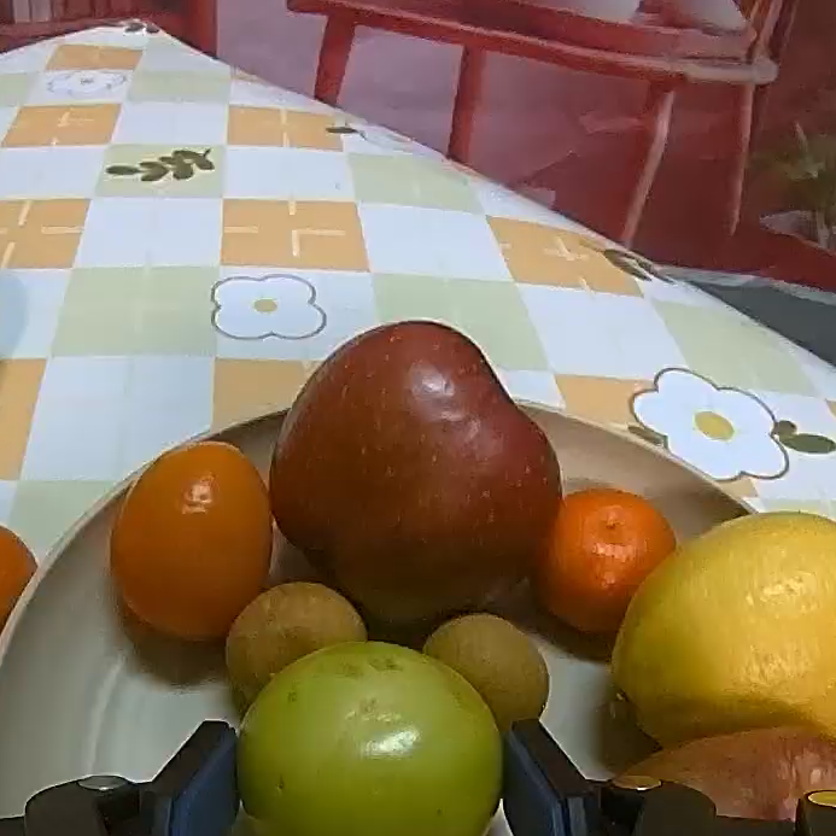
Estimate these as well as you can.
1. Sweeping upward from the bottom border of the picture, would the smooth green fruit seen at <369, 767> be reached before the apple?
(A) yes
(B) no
A
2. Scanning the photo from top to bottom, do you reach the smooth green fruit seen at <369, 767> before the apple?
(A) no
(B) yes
A
